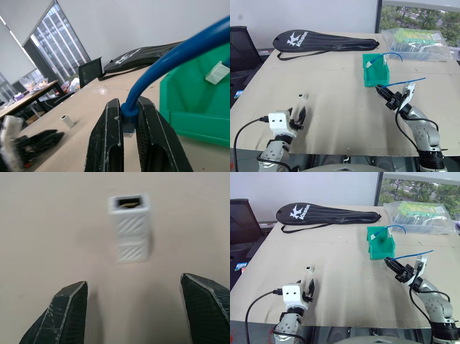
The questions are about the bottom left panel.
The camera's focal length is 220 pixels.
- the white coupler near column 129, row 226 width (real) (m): 0.018
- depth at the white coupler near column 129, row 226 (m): 0.108
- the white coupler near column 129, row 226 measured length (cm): 3.5
